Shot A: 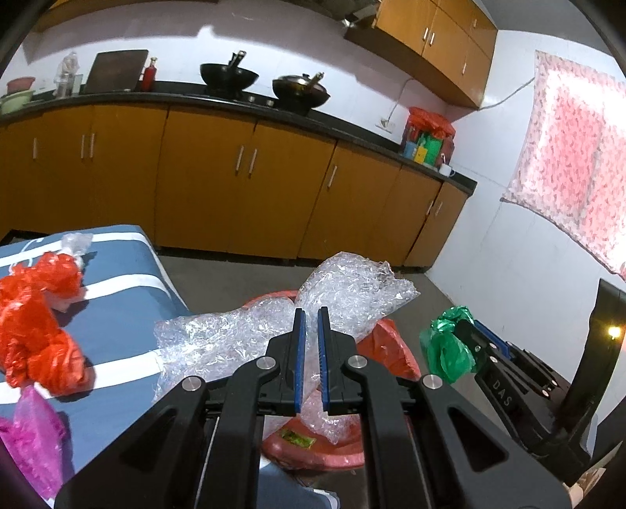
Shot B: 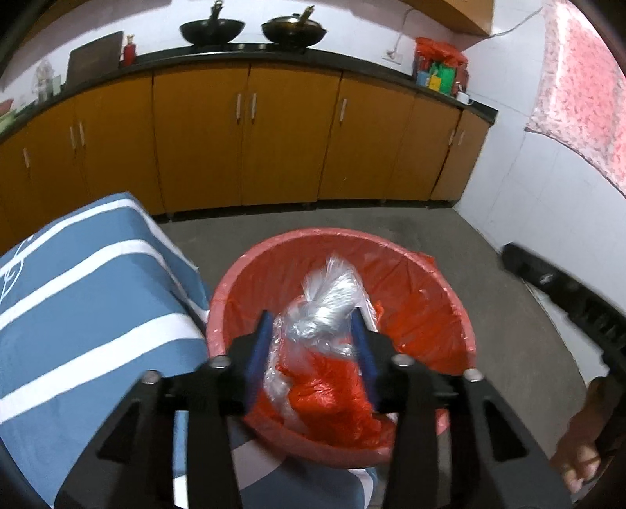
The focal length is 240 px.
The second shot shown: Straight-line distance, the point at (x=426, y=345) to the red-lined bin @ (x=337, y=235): 19.0 cm.
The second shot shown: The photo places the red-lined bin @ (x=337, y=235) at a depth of 31.8 cm.
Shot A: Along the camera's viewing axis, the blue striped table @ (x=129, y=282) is 26.2 cm out.
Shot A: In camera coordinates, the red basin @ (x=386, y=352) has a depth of 35.9 cm.
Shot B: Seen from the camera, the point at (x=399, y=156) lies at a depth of 116.8 cm.
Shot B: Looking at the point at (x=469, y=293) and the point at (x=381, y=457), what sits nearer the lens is the point at (x=381, y=457).
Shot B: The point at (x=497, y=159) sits 118.0 cm from the camera.
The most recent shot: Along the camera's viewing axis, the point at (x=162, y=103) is 64.6 cm out.
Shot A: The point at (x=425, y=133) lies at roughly 154.9 cm from the camera.
